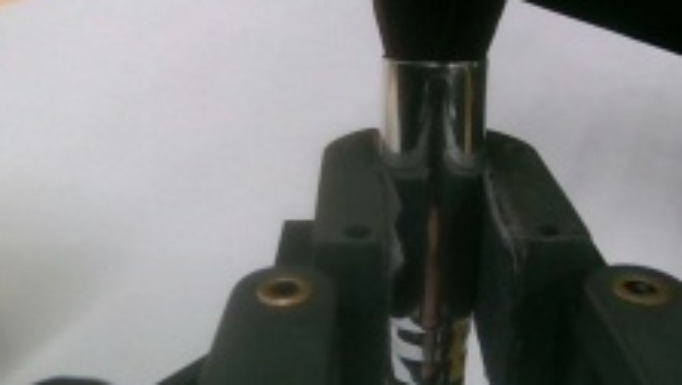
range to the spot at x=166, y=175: 0.336 m
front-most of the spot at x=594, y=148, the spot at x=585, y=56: the spot at x=594, y=148
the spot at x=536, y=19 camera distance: 0.532 m
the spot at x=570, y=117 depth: 0.425 m
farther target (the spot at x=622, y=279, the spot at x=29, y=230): the spot at x=29, y=230
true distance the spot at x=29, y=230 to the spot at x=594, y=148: 0.315 m
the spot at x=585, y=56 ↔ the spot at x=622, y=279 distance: 0.464 m
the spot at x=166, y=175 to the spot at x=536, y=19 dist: 0.343 m
